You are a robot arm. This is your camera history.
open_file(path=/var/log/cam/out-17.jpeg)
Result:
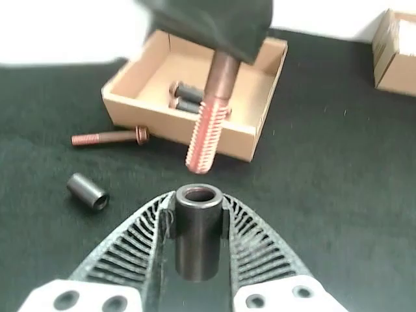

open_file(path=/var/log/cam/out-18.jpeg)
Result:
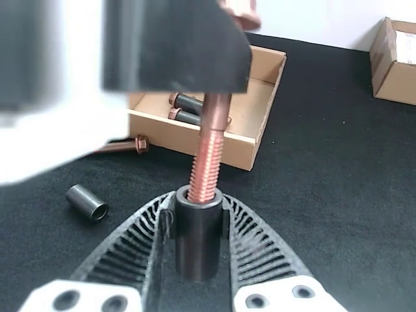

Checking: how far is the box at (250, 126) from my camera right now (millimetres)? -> 330 millimeters
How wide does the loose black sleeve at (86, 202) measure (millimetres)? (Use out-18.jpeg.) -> 18 millimeters
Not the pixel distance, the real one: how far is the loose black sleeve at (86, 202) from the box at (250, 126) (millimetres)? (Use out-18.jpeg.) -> 185 millimeters
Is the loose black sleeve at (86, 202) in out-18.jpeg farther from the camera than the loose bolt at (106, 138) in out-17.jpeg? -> No
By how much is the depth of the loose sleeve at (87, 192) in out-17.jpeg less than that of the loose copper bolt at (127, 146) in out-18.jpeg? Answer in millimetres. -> 51 millimeters
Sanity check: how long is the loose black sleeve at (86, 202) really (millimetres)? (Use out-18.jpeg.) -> 38 millimeters
